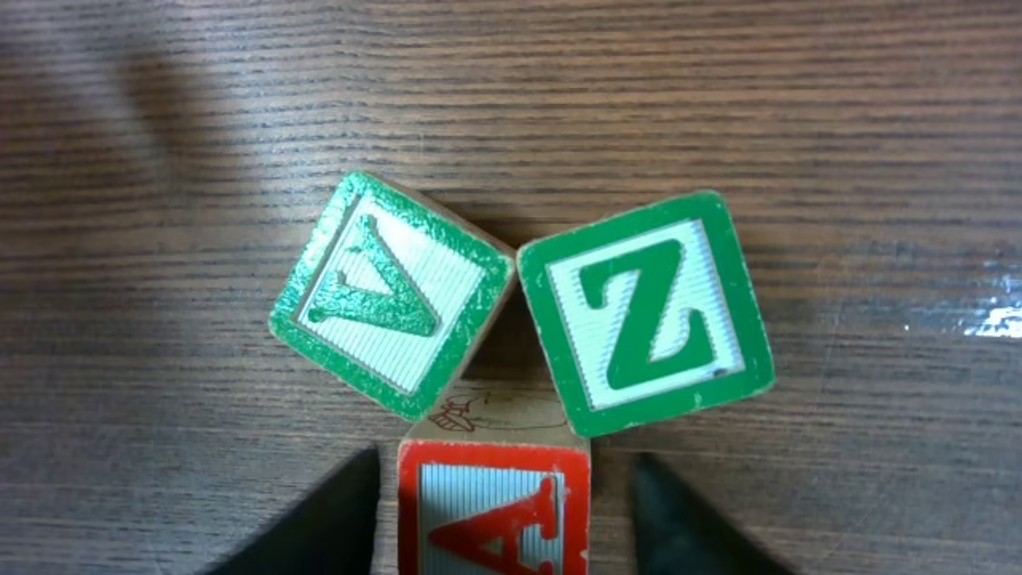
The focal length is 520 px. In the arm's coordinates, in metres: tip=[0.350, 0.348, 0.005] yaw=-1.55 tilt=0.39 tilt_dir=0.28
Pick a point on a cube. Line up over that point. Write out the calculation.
Cube: at (636, 285)
Where the gripper would land: (505, 475)
Error right in the image ≈ 0.021 m
Error up in the image ≈ 0.037 m
Image right, in the arm's axes = (cos(yaw), sin(yaw)) = (cos(-1.55), sin(-1.55)) = (0.021, -1.000)
Image up, in the arm's axes = (-sin(yaw), cos(yaw)) = (1.000, 0.021)
Move = error right × image right + error up × image up = 0.021 × (0.021, -1.000) + 0.037 × (1.000, 0.021) = (0.037, -0.020) m
New position = tip + move = (0.350, 0.348) + (0.037, -0.020) = (0.387, 0.328) m
Length of the move = √(0.037² + (-0.020)²) = 0.042 m
Lined up already (within 0.02 m)? 0.042 ≥ 0.02, so no
